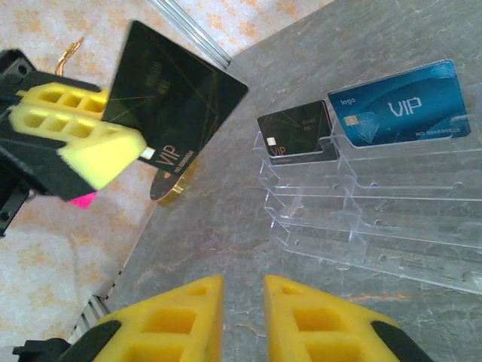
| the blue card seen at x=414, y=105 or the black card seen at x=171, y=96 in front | the black card |
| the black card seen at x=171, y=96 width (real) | 5 cm |
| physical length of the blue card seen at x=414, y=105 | 8 cm |
